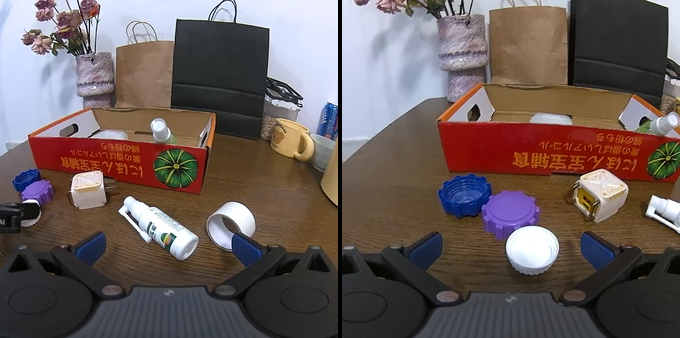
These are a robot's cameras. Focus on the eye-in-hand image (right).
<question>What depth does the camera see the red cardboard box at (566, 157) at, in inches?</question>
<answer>9.7in.</answer>
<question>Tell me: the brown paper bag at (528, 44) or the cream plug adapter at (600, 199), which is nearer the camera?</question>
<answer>The cream plug adapter.</answer>
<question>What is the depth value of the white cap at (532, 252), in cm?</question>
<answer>15.6cm.</answer>
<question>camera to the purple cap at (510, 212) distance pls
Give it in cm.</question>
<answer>19.1cm.</answer>
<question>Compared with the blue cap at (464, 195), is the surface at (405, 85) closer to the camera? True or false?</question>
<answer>False.</answer>
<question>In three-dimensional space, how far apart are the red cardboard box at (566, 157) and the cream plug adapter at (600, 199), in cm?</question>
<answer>7.8cm.</answer>
